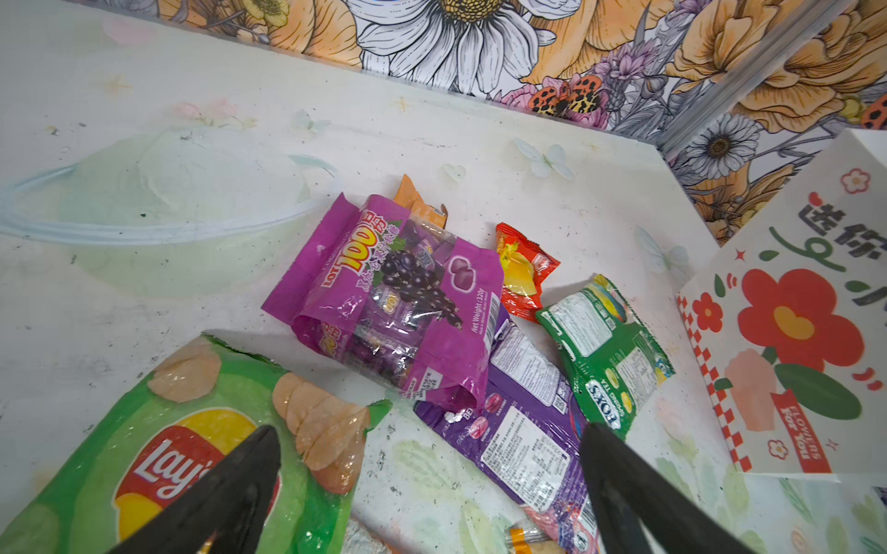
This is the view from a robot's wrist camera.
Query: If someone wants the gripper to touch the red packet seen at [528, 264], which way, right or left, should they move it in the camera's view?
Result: right
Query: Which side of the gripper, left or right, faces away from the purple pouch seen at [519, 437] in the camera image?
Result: left
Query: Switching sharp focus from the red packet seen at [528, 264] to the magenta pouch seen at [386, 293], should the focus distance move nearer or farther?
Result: nearer
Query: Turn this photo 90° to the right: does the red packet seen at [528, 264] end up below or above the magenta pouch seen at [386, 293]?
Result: below
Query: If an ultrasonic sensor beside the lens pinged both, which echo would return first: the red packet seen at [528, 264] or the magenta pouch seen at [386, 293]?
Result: the magenta pouch
